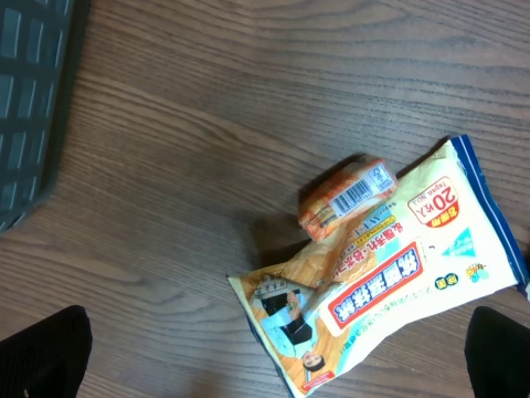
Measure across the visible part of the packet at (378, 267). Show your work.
Real size ~ 21.8 cm
Opposite edges: (253, 331), (496, 207)
Size in pixels = sqrt((496 - 253)**2 + (331 - 207)**2) = 273 px
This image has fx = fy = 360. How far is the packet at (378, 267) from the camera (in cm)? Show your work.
Distance = focal length * real size / size in pixels = 360 * 21.8 / 273 = 28.7 cm
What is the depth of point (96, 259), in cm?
33.4
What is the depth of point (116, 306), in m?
0.342
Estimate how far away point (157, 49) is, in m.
0.294
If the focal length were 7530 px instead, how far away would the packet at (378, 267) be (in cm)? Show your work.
Distance = focal length * real size / size in pixels = 7530 * 21.8 / 273 = 601.3 cm
